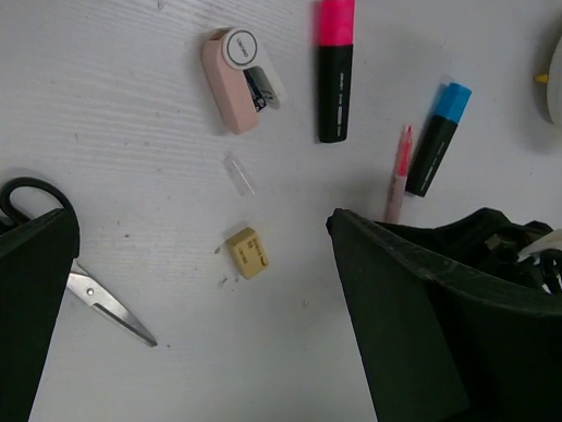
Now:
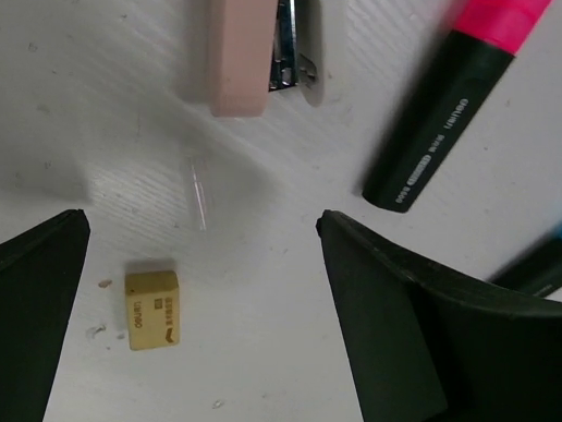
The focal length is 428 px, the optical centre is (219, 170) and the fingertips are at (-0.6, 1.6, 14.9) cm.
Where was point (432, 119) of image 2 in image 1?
[333, 89]
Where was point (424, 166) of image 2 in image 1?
[341, 112]
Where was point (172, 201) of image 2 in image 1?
[232, 187]
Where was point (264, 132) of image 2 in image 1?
[260, 133]
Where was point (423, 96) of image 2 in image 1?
[323, 80]
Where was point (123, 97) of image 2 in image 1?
[191, 147]
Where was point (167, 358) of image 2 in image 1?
[267, 276]
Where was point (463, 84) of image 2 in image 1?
[338, 67]
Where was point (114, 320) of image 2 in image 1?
[230, 269]
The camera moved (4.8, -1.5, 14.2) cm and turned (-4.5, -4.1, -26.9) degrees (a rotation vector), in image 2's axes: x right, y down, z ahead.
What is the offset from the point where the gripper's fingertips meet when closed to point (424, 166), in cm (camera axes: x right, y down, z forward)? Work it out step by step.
Match in image 1: (341, 112)
Lens distortion: small
With the camera's turn undone = (341, 112) rotated by (4.5, 4.1, 26.9) degrees = (396, 148)
Shift in x = 396 - 424 = -28 px
Pixels from centre = 396 - 219 = 177 px
Depth = (focal length * move right - pixels from centre * move ahead) / shift = (428 * 4.8 - 177 * 14.2) / (-28) = (2054.4 - 2513.4) / (-28) = -459 / (-28) = 16.4 cm
Right of the camera = (x - centre x) * depth / focal length = (424 - 219) * 16.4 / 428 = 7.9 cm
Down from the camera = (y - centre y) * depth / focal length = (166 - 170) * 16.4 / 428 = -0.2 cm
From the fingertips = (right, down, depth) - fingertips = (7.9, -0.2, 16.4) - (-0.6, 1.6, 14.9) = (8.5, -1.8, 1.5) cm
Would the fingertips close on that exact spot? no
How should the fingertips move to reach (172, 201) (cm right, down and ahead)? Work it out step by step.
Match in image 1: (232, 187)
Lens distortion: small
With the camera's turn undone = (232, 187) rotated by (4.5, 4.1, 26.9) degrees = (260, 166)
Shift in x = 260 - 172 = 88 px
Pixels from centre = 260 - 219 = 41 px
Depth = (focal length * move right - pixels from centre * move ahead) / shift = (428 * 4.8 - 41 * 14.2) / 88 = (2054.4 - 582.2) / 88 = 1472.2 / 88 = 16.7 cm
Right of the camera = (x - centre x) * depth / focal length = (172 - 219) * 16.7 / 428 = -1.8 cm
Down from the camera = (y - centre y) * depth / focal length = (201 - 170) * 16.7 / 428 = 1.2 cm
From the fingertips = (right, down, depth) - fingertips = (-1.8, 1.2, 16.7) - (-0.6, 1.6, 14.9) = (-1.2, -0.4, 1.8) cm
Would the fingertips close on that exact spot? maybe
